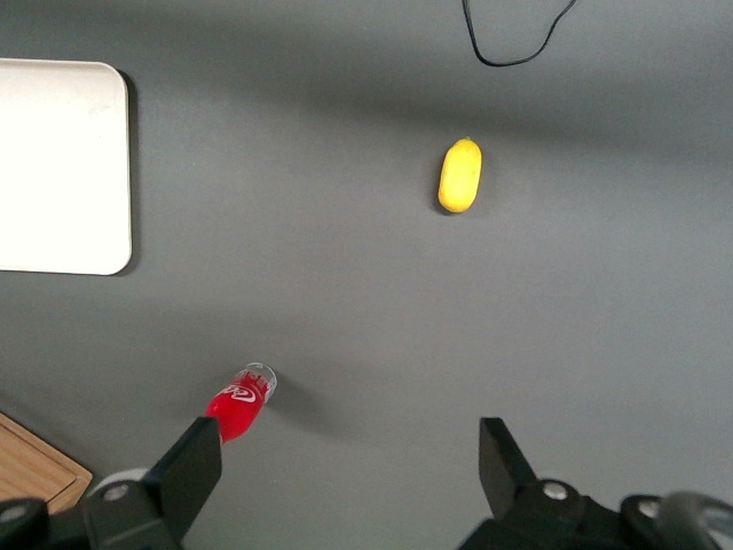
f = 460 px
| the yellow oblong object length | 9 centimeters. |
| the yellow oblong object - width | 4 centimeters. |
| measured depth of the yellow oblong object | 51 centimeters. |
